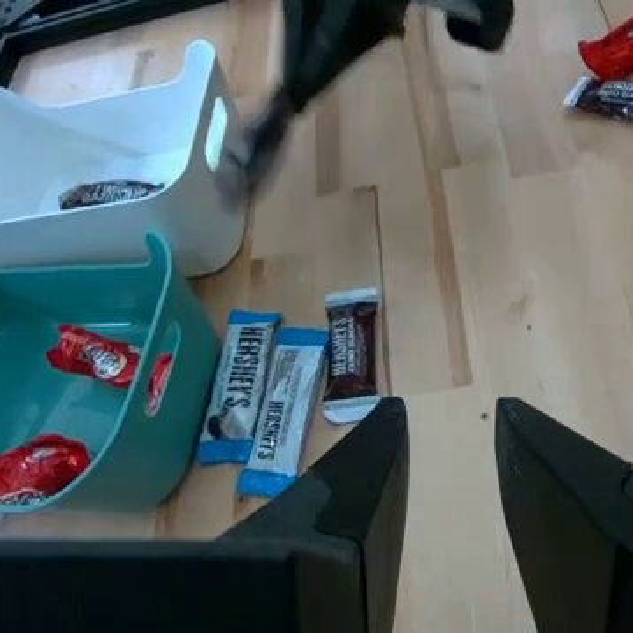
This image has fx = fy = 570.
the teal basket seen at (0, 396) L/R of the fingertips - left
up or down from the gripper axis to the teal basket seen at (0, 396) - down
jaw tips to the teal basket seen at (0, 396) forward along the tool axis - 22.1 cm
